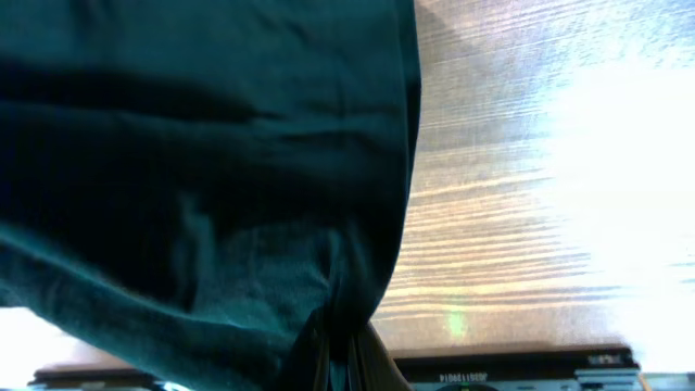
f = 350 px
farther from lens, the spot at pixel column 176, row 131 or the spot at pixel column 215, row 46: spot at pixel column 176, row 131
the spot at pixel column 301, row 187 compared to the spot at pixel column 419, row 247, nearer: spot at pixel column 301, row 187
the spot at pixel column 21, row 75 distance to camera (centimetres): 19
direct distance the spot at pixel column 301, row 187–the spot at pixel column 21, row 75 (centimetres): 16
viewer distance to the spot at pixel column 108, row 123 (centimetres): 20
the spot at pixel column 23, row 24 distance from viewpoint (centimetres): 17
